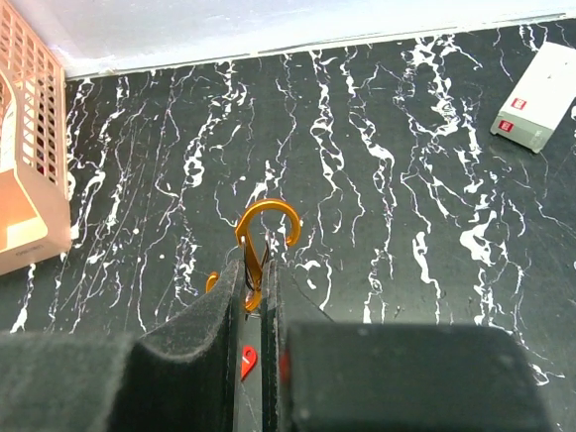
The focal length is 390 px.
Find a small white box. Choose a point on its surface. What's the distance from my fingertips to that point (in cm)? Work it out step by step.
Where the fingertips would meet: pixel (257, 267), depth ≈ 14.9 cm
Small white box: pixel (546, 96), depth ≈ 39.1 cm
Forward = object depth − fingertip depth = 39.1 − 14.9 = 24.2 cm
Right of the fingertips ≈ 28.0 cm
Down from the fingertips ≈ -14.6 cm
Total distance = √(forward² + right² + down²) = √(24.2² + 28.0² + (-14.6)²) = 39.8 cm
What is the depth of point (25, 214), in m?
0.462
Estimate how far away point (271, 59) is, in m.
0.527
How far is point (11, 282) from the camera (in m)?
0.443
